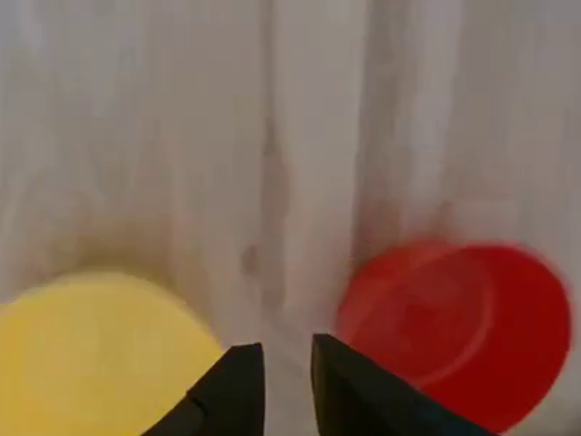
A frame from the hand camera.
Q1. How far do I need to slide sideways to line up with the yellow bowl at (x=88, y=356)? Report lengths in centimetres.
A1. Left by 7.9 centimeters.

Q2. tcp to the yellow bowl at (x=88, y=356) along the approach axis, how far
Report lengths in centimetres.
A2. 9.5 centimeters.

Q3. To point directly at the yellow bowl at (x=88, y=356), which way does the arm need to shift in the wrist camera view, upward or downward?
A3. Down.

